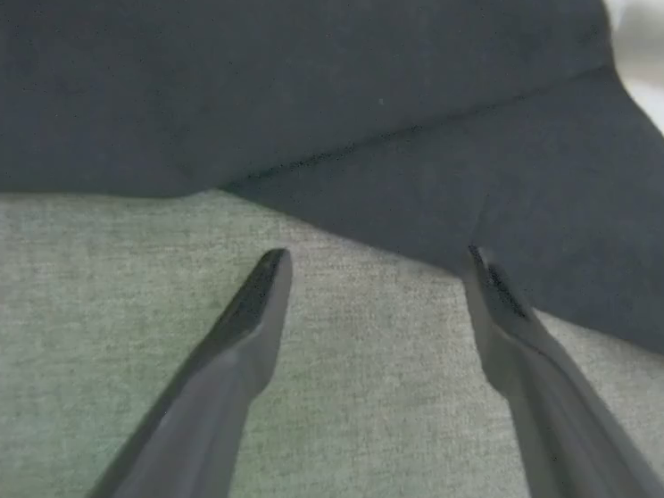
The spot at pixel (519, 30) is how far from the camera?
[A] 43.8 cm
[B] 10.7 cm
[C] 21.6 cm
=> [B] 10.7 cm
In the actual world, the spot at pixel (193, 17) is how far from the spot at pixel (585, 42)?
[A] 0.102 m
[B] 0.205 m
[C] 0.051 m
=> [A] 0.102 m
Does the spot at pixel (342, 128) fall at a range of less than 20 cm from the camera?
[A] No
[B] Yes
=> [B] Yes
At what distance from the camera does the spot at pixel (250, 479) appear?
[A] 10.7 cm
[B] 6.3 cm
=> [A] 10.7 cm
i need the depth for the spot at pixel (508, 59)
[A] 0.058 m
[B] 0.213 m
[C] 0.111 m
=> [C] 0.111 m
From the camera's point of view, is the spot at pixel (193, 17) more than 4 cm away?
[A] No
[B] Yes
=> [B] Yes
